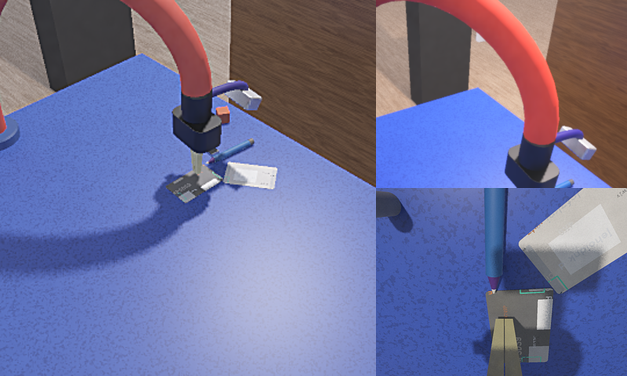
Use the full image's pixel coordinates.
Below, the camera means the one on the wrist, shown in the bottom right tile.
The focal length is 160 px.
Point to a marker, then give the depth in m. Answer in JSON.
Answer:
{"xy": [494, 234], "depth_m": 0.095}

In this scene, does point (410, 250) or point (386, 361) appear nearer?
point (410, 250)

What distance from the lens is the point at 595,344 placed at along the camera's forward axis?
5.89 inches

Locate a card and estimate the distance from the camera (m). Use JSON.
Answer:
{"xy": [526, 319], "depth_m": 0.138}

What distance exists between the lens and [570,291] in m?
0.125

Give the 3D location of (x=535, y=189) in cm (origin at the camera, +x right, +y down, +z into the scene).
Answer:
(2.1, -5.5, 9.5)

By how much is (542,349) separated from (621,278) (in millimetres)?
91

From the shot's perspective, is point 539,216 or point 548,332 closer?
point 539,216

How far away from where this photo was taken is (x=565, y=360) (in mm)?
161

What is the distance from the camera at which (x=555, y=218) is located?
101mm

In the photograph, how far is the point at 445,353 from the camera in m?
0.161

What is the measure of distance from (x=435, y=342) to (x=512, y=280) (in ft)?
0.328

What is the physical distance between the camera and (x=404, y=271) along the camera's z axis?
12.1 centimetres

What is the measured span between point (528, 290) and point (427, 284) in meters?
0.080

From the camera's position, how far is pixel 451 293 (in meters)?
0.129

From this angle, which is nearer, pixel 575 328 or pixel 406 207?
pixel 406 207

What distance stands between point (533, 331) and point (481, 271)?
7.4 centimetres

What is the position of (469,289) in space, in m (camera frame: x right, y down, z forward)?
(-0.026, 0.006, 0.127)

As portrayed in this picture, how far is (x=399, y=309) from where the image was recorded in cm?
13.8
